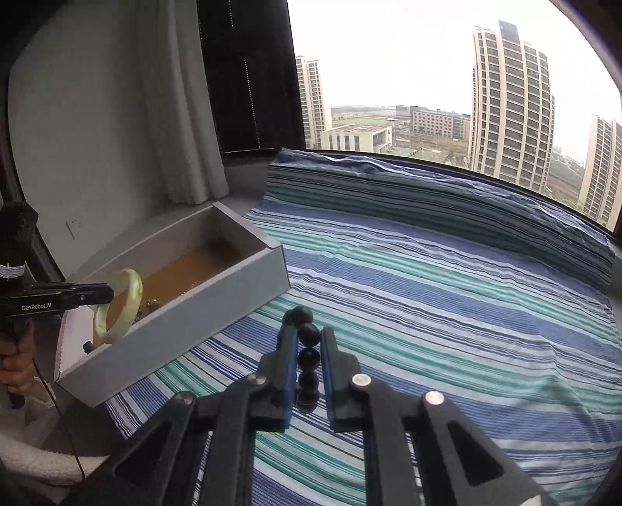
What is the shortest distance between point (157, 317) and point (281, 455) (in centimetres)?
25.7

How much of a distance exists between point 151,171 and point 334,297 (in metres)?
1.048

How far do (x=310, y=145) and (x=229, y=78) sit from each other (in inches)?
19.18

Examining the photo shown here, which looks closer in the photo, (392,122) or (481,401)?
(481,401)

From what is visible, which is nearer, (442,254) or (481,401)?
(481,401)

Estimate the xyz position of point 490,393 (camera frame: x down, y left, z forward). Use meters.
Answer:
(0.183, -0.268, 0.236)

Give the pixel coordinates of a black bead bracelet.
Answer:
[307,335]

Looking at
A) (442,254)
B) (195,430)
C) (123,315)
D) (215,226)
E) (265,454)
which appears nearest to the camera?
(195,430)

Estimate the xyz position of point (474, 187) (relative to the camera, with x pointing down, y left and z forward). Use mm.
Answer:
(-210, -432, 478)

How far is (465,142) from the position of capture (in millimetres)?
541

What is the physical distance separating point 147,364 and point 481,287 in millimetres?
640

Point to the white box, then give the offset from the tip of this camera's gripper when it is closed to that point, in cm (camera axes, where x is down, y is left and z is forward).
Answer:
[175, 331], offset (6.4, 21.0, 20.1)

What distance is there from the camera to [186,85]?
1.969 feet

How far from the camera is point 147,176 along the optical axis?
2.899ft

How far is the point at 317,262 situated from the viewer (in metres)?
0.510

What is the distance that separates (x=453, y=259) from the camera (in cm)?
46.4

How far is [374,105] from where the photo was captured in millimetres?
624

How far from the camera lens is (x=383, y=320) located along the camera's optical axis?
14.82 inches

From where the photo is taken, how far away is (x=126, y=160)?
2.488 ft
